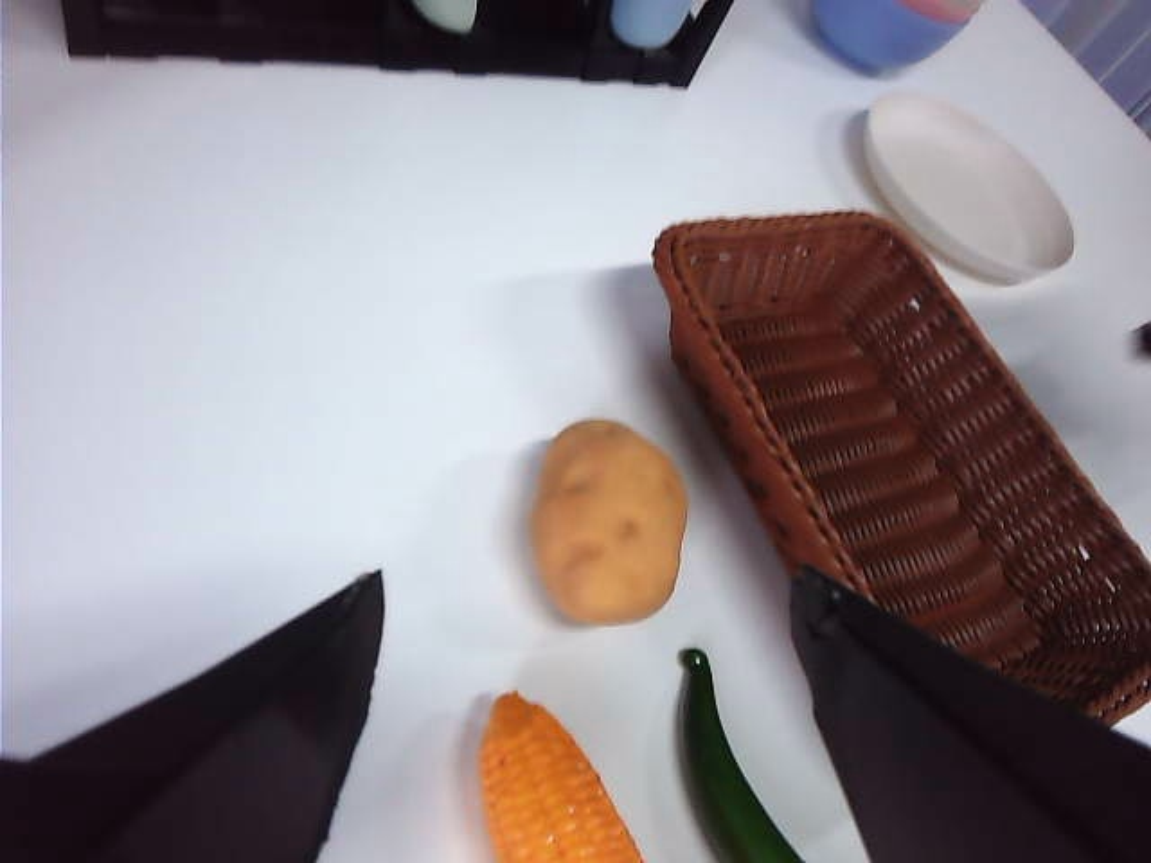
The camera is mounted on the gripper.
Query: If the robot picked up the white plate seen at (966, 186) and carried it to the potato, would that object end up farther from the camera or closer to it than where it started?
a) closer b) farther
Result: a) closer
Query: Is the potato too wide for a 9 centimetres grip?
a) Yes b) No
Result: b) No
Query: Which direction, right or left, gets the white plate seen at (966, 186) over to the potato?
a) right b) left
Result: b) left
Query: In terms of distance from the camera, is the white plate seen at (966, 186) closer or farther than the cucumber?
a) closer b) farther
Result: b) farther
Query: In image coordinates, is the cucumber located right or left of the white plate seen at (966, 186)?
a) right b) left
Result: b) left
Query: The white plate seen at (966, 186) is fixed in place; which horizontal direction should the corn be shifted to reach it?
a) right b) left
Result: a) right
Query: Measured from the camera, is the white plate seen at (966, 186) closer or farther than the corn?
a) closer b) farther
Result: b) farther
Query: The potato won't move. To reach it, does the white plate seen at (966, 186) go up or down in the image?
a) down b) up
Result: a) down
